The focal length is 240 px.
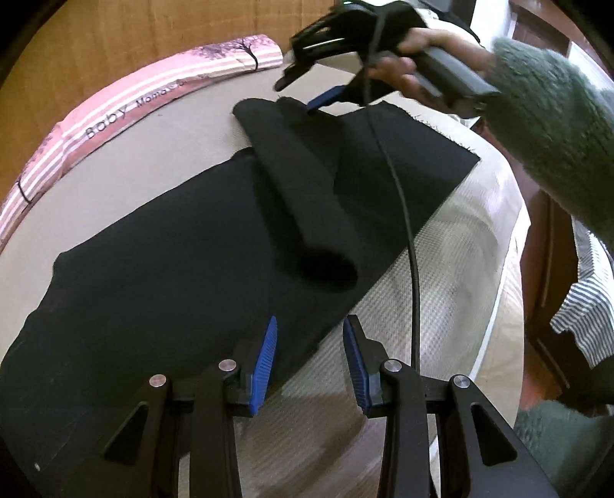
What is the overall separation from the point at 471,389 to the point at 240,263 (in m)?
0.150

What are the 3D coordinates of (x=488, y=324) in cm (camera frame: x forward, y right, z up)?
(14.7, 14.7, -5.4)

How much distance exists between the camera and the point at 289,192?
0.596 ft

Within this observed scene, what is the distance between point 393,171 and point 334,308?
0.162 meters

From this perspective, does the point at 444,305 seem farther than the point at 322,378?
Yes

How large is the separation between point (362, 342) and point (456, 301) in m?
0.114

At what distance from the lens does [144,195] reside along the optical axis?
0.708ft

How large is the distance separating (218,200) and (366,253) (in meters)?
0.129

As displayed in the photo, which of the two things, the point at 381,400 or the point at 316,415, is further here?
the point at 316,415

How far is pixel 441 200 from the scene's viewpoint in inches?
8.42

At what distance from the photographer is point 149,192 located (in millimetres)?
218

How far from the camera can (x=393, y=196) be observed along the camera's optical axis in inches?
8.14

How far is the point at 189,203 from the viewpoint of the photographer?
18.3cm

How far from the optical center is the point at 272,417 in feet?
0.378

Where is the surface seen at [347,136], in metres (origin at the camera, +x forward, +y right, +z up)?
(0.259, 0.047, 0.149)

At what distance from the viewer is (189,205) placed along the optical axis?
18.2 cm

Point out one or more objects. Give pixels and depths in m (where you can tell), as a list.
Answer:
- pink-and-white striped cushion (114, 103)
- bed (441, 249): 0.182 m

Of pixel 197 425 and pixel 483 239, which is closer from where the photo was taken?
pixel 197 425
